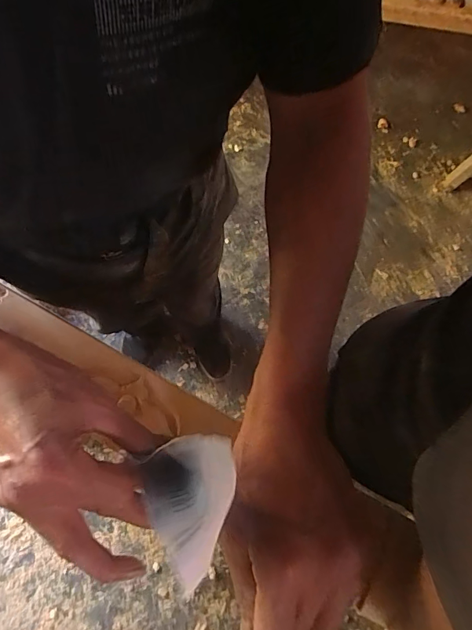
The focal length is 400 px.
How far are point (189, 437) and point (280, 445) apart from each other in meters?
0.06

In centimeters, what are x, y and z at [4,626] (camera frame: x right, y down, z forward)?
(-67.3, 89.8, 117.6)

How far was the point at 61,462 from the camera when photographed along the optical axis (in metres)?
0.24

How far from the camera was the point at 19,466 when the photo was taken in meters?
0.24

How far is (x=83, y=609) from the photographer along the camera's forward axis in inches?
46.87

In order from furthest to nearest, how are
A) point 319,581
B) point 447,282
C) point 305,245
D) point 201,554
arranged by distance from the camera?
point 447,282
point 305,245
point 319,581
point 201,554

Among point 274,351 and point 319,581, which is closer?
point 319,581

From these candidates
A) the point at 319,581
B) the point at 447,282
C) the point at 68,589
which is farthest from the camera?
the point at 447,282

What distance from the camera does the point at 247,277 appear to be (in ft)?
5.01

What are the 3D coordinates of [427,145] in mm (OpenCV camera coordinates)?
(896, -798, 1895)

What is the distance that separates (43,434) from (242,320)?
49.06 inches

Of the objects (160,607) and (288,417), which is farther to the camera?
(160,607)

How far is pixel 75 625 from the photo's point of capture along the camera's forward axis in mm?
1179

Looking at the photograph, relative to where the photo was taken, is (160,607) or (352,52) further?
(160,607)

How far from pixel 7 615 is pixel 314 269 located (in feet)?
4.76

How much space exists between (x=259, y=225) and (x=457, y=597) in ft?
4.84

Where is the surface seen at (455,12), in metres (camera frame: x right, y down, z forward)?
(0.693, -0.957, 1.263)

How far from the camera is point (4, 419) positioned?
248mm

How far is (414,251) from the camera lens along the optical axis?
158.8 cm

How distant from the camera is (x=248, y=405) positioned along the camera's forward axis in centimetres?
28.7

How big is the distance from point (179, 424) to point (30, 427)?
0.11m

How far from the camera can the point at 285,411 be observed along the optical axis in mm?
272

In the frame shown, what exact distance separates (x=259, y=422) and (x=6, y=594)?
136.9 cm
